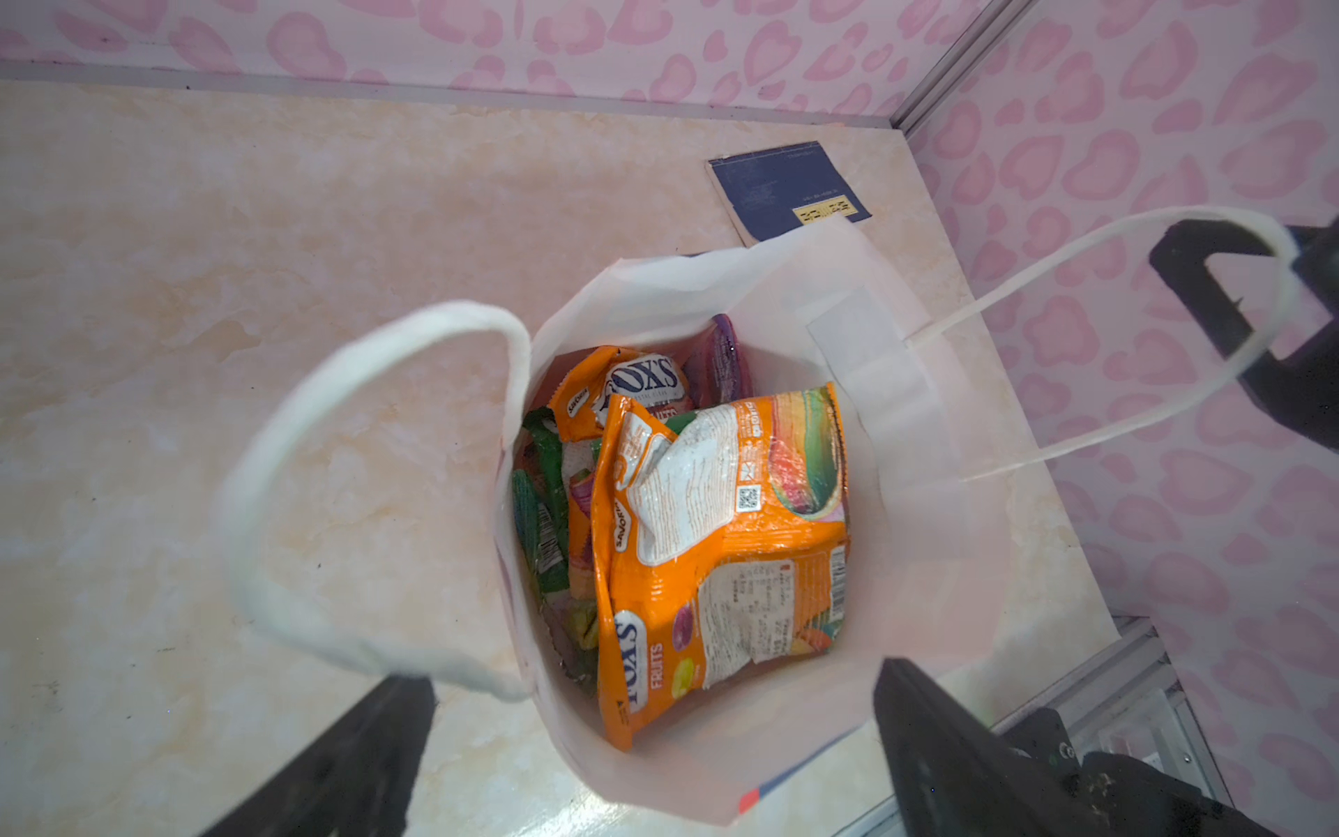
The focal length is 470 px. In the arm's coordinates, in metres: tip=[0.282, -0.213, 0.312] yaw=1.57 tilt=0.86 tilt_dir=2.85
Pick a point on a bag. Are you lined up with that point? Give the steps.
Bag: pixel (830, 318)
Where the gripper would land if lowered straight down: (521, 622)
Error right in the image ~ 0.127 m
Error up in the image ~ 0.147 m
Image right, in the arm's axes = (cos(yaw), sin(yaw)) = (cos(1.57), sin(1.57)) = (0.001, 1.000)
Image up, in the arm's axes = (-sin(yaw), cos(yaw)) = (-1.000, 0.001)
Move = error right * image right + error up * image up = 0.127 * (0.001, 1.000) + 0.147 * (-1.000, 0.001) = (-0.147, 0.127) m
New position = tip + move = (0.282, -0.213) + (-0.147, 0.127) = (0.135, -0.086) m
Length of the move = sqrt((-0.147)**2 + 0.127**2) = 0.194 m
Lined up (within 0.02 m)? 0.194 >= 0.02, so no
